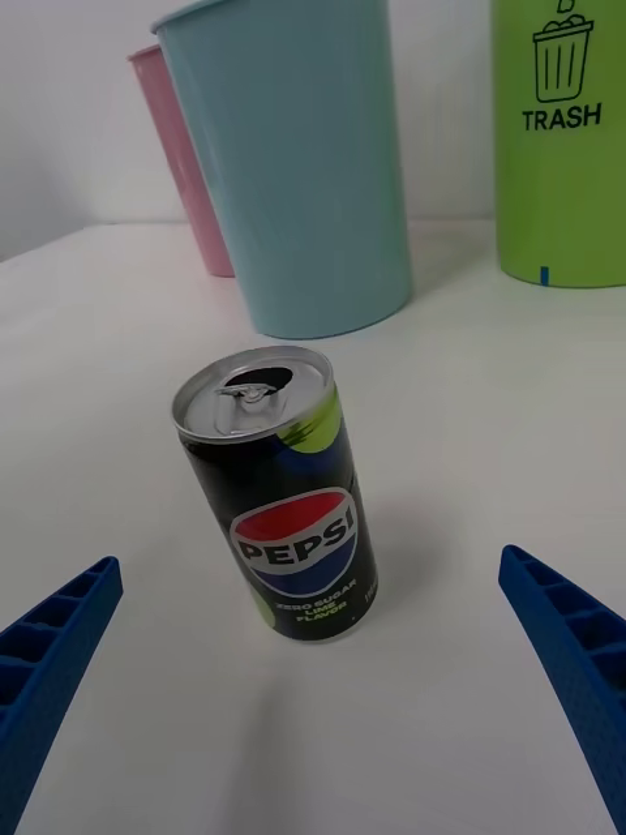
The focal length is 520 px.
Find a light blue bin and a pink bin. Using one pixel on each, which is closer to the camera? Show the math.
Light blue bin: pixel (294, 137), depth ≈ 32.5 cm
Pink bin: pixel (150, 68), depth ≈ 47.0 cm
Comparison: 32.5 < 47.0
Answer: light blue bin
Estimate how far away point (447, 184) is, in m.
0.572
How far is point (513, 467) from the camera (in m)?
0.250
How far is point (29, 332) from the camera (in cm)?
58.6
